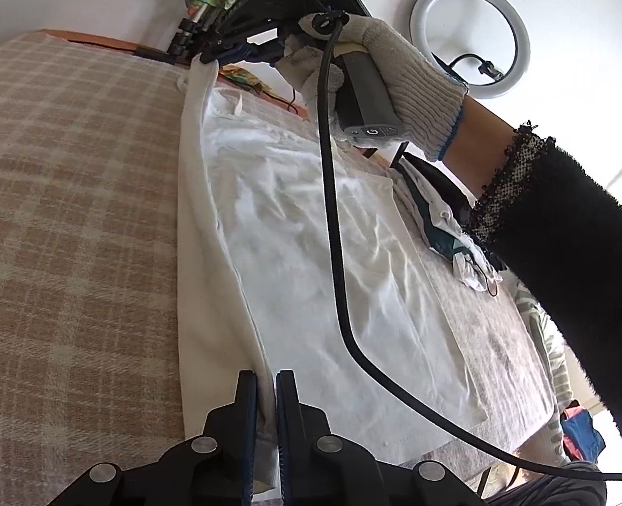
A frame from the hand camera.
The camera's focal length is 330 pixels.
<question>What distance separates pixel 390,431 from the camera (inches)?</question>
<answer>About 8.1 in</answer>
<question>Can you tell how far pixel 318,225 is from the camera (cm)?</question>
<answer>About 31.2 cm</answer>
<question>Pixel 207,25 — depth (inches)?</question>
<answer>About 16.2 in</answer>
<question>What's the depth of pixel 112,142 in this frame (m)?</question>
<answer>About 0.230 m</answer>
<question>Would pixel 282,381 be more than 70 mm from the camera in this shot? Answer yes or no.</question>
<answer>Yes</answer>
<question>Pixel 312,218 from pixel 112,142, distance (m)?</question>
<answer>About 0.196 m</answer>
